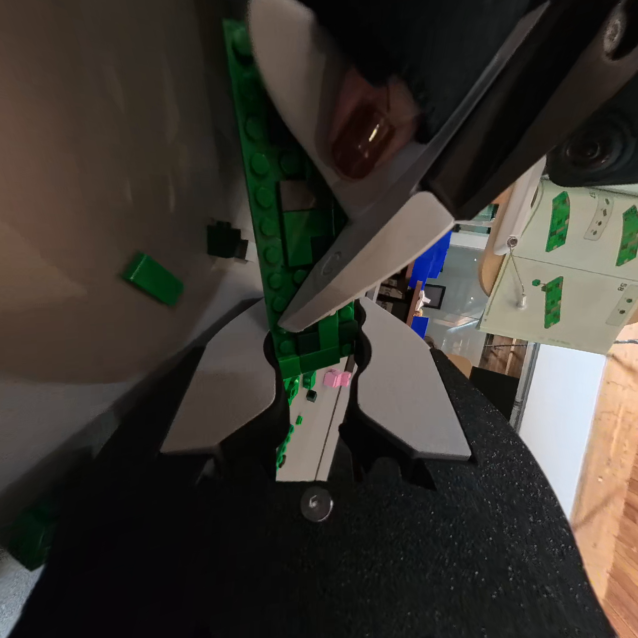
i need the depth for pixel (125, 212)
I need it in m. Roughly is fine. Approximately 0.06 metres
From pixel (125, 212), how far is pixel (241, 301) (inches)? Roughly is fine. Approximately 2 inches
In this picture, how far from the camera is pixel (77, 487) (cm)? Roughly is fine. Approximately 7 centimetres
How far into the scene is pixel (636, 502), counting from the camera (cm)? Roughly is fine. Approximately 274 centimetres
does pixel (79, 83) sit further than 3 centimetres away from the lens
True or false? True
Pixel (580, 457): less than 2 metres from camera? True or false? False
